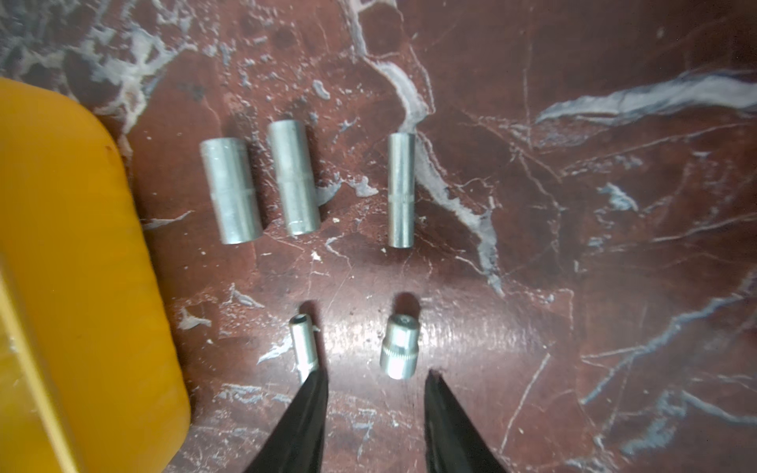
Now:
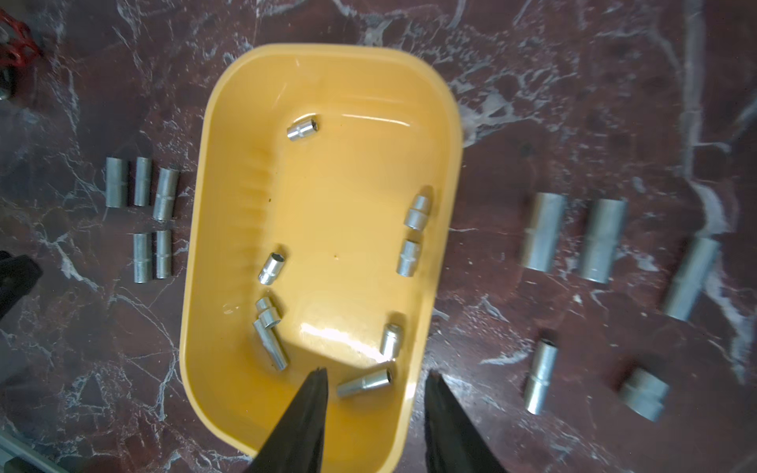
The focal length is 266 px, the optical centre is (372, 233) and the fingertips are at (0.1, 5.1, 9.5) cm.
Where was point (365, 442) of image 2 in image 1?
out of view
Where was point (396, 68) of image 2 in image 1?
out of view
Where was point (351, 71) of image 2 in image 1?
out of view
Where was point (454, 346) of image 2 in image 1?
[229, 352]
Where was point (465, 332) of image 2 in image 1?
[231, 332]
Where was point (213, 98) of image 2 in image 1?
out of view
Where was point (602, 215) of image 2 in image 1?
[277, 147]
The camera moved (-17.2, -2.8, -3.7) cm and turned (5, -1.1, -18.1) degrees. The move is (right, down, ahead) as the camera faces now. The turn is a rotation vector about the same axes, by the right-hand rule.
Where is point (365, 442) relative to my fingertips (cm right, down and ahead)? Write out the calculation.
Same point in image 1: out of view, so can't triangulate
Depth by eye ≈ 18.2 cm
Right of the camera ≈ -0.5 cm
Down from the camera ≈ 13.4 cm
Offset = (right, down, depth) - fingertips = (-0.5, 13.4, 18.2) - (0.1, 5.1, 9.5) = (-0.6, 8.3, 8.7) cm
Is that point where the fingertips would close? no
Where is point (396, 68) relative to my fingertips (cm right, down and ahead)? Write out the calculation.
Same point in image 1: out of view, so can't triangulate
Depth by eye ≈ 14.5 cm
Right of the camera ≈ 1.3 cm
Down from the camera ≈ -8.4 cm
Offset = (right, down, depth) - fingertips = (1.3, -8.4, 14.5) - (0.1, 5.1, 9.5) = (1.2, -13.5, 5.0) cm
Is that point where the fingertips would close? no
